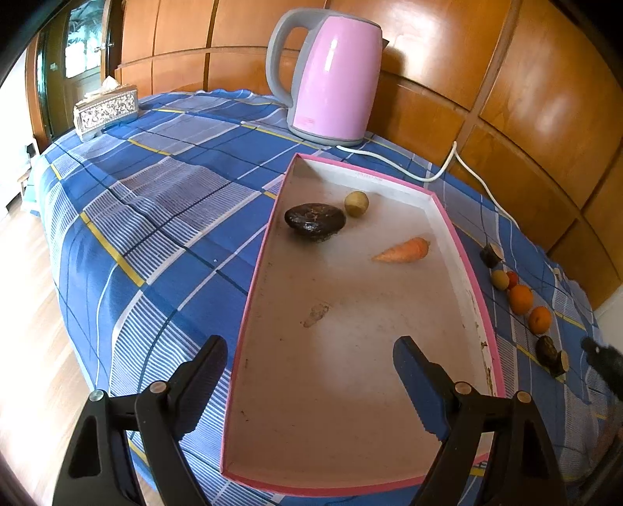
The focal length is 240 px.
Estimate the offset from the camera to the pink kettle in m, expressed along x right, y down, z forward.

(0.034, -0.302, 0.273)

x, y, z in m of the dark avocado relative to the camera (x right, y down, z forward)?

(0.004, -0.040, 0.187)

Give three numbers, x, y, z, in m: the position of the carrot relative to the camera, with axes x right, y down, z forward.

(0.089, -0.020, 0.212)

